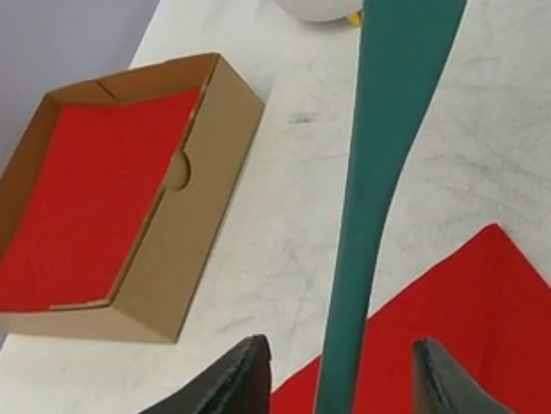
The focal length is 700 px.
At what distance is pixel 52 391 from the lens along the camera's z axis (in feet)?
1.749

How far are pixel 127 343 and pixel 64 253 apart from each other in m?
0.097

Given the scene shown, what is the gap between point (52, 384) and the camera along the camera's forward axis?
0.537m

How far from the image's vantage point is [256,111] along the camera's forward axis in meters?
0.562

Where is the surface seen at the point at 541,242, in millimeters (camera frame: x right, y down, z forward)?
(142, 18, 360)

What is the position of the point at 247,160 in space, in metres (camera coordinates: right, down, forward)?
(-0.019, -0.034, 0.546)

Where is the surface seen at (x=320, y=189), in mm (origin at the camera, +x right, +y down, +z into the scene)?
(32, -12, 481)

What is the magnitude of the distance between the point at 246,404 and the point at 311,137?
407 mm

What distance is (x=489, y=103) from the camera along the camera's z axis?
1.425 feet

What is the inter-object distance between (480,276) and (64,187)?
379mm

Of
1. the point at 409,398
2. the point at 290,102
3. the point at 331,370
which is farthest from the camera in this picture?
the point at 290,102

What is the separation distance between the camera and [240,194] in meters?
0.528

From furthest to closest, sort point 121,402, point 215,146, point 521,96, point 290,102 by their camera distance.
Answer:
1. point 290,102
2. point 215,146
3. point 121,402
4. point 521,96

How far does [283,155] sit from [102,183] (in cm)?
15.8

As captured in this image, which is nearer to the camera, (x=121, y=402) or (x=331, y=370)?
(x=331, y=370)

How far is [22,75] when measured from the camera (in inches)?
26.58

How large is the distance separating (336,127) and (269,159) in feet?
0.190

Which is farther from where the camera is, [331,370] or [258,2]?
[258,2]

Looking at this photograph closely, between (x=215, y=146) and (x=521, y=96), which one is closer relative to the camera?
(x=521, y=96)

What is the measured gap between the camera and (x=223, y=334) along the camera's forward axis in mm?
461

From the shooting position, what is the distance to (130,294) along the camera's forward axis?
45.4cm

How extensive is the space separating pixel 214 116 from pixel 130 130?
113mm

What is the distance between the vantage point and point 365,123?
0.108 metres
